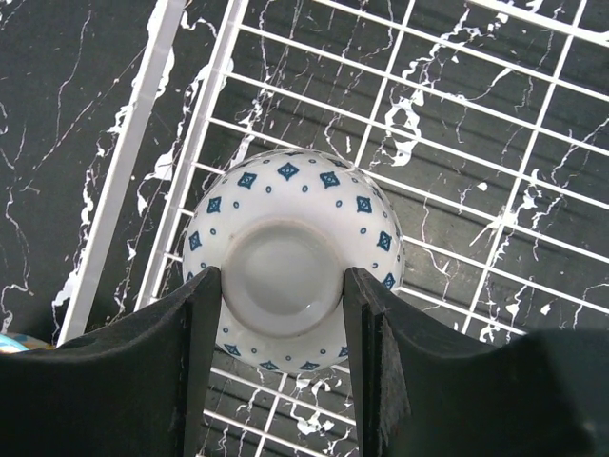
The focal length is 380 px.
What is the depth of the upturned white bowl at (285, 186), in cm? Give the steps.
Physical span ≈ 10.1 cm
Edges: (218, 347), (360, 170)
Span in the image = √((360 - 218)² + (347 - 170)²) = 227 px
Depth = focal length · physical span / span in the image = 380 · 10.1 / 227 = 16.9 cm
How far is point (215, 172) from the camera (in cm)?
24.9
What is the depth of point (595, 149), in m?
0.236
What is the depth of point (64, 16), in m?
0.250
